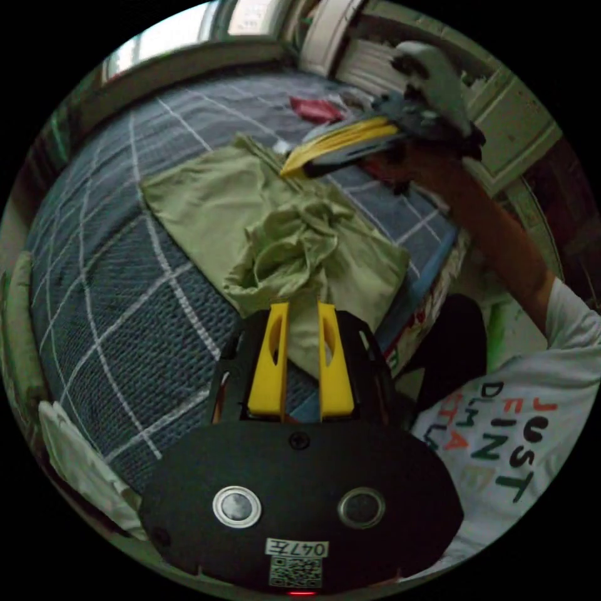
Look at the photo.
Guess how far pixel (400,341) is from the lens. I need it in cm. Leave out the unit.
30.1

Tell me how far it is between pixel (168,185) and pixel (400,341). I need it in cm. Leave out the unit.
58.6

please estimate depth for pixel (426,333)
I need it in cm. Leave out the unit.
35.0

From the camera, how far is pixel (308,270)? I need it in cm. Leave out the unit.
25.7

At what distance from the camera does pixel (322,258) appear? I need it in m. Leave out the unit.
0.274

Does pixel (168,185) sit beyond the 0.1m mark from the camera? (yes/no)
yes

